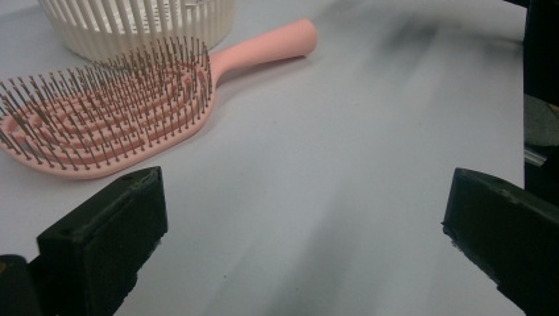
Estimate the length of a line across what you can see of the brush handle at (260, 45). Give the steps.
Actual size ~ 2.0 cm
Edges: (258, 36), (266, 61)
Apparent size = sqrt((266 - 258)**2 + (61 - 36)**2) = 26 px
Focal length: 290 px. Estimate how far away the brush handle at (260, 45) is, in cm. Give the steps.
Distance from the camera = focal length * actual size / apparent size = 290 * 2.0 / 26 = 22.3 cm
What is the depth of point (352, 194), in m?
0.178
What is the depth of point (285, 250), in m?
0.150
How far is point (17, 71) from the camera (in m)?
0.201
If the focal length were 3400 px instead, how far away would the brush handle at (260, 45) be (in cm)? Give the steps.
Distance from the camera = focal length * actual size / apparent size = 3400 * 2.0 / 26 = 261.5 cm
